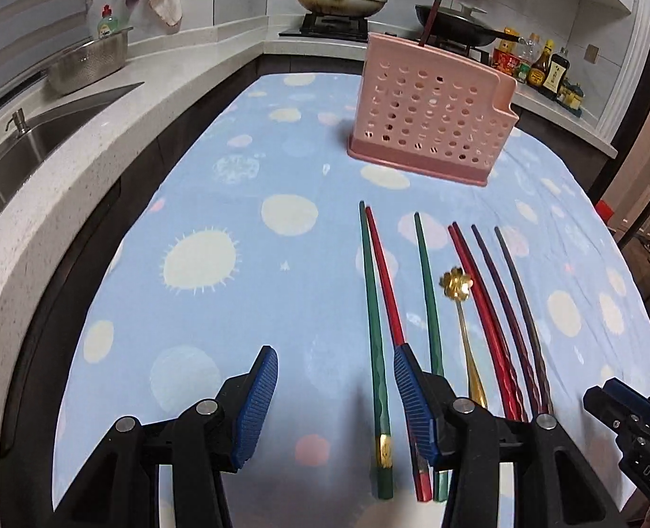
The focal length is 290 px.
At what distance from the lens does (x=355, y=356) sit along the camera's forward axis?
6.93 inches

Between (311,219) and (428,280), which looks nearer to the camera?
(428,280)

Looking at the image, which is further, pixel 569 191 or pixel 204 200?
pixel 569 191

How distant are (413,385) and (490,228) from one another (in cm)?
24.4

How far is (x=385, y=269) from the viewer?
0.218m

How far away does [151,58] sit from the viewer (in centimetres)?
52.3

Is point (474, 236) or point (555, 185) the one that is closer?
point (474, 236)

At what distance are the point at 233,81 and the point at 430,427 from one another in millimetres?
632

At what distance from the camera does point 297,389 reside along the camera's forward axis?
16.0 cm

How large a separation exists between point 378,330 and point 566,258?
0.271m

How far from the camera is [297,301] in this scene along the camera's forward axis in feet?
0.647

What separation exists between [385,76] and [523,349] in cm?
27.9

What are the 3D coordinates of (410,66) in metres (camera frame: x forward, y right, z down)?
(0.226, 0.080, -0.192)

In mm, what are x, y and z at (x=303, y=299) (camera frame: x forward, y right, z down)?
(199, -15, 25)

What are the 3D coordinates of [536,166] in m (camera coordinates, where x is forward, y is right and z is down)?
(0.409, 0.385, -0.183)

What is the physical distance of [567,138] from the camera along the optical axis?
68.2 cm

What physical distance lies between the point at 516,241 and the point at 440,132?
0.144m

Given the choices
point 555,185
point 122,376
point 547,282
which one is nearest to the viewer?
point 122,376

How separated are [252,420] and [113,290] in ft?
0.595

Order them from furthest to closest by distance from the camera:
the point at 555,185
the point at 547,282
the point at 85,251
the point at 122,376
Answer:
the point at 555,185
the point at 547,282
the point at 85,251
the point at 122,376

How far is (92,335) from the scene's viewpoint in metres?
0.161

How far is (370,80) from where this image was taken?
24.8 centimetres

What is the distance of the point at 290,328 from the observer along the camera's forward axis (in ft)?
0.605
